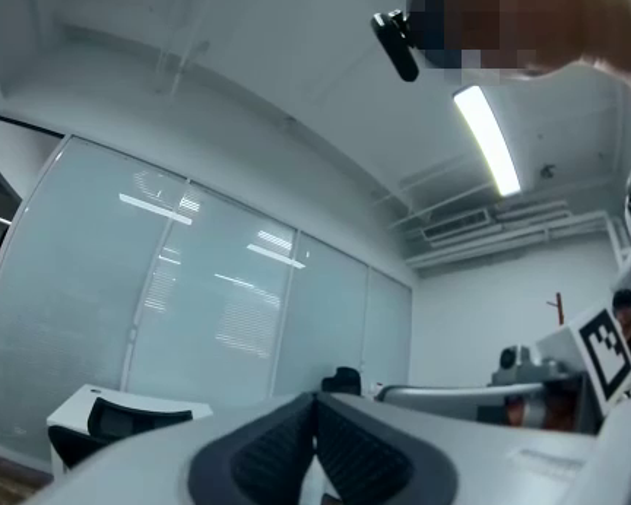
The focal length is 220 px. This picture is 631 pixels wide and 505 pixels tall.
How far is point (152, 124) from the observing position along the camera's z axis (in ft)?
5.630

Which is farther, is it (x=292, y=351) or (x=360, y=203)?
(x=360, y=203)

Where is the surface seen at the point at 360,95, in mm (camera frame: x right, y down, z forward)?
(472, -1644, 2100)

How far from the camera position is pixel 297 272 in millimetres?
2314

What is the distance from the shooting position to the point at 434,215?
3364 millimetres

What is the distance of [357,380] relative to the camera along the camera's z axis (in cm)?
211.4

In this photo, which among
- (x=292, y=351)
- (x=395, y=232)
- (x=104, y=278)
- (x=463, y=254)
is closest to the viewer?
(x=104, y=278)

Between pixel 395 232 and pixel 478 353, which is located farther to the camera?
pixel 395 232

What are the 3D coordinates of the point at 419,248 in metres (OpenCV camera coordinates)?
(1.825, -0.097, 3.718)

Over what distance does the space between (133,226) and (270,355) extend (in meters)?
1.632

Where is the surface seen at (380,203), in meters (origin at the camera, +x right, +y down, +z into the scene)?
(1.075, -0.824, 3.632)

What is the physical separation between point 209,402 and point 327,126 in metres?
3.067

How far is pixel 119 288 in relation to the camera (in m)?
1.267

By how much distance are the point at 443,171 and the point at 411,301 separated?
2091 millimetres

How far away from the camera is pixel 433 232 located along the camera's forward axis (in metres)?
3.075

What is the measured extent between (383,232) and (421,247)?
0.823m

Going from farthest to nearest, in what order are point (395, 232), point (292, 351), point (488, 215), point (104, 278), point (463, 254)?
point (395, 232)
point (463, 254)
point (488, 215)
point (292, 351)
point (104, 278)

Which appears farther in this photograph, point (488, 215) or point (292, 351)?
point (488, 215)

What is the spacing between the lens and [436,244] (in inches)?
124.24

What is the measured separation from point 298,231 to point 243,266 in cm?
78.2

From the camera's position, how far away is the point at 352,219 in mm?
3096

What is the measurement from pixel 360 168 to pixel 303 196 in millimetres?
1072

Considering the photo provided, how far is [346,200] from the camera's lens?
10.265ft
